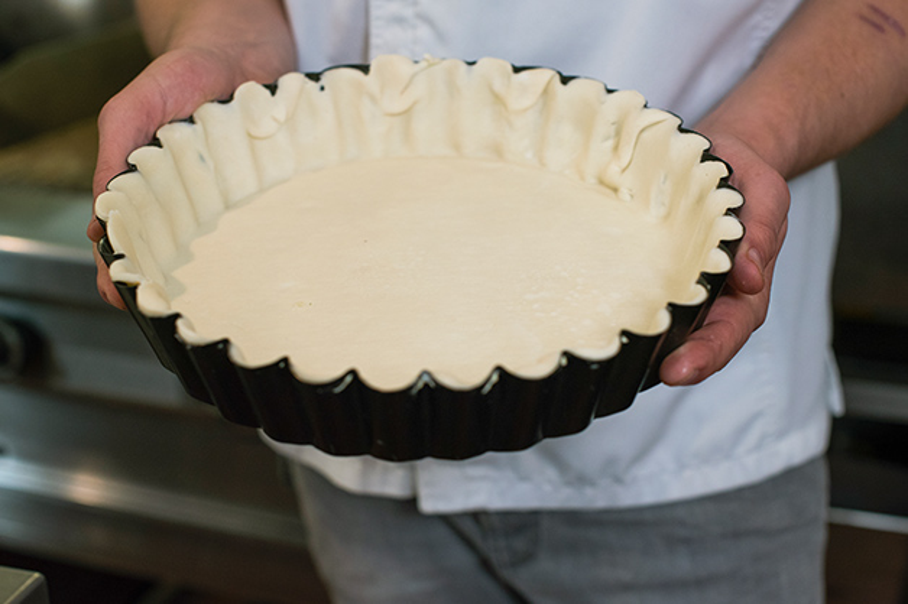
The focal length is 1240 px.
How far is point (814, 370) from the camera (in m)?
0.677
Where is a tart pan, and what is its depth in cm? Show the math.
Pixel: (424, 399)
Endpoints: (190, 390), (658, 382)
Size in the image = √((658 - 190)² + (390 - 382)²) = 468 px
Physical size ≈ 16.6 cm
Depth = focal length · physical size / size in the image = 1240 · 16.6 / 468 = 44.0 cm
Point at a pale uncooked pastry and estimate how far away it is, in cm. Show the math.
Pixel: (422, 221)
Endpoints: (110, 230), (730, 217)
Size in the image = √((730 - 110)² + (230 - 217)²) = 620 px
Physical size ≈ 27.3 cm
Depth = focal length · physical size / size in the image = 1240 · 27.3 / 620 = 54.6 cm
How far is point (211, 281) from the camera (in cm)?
51.6
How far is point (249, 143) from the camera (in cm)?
58.2
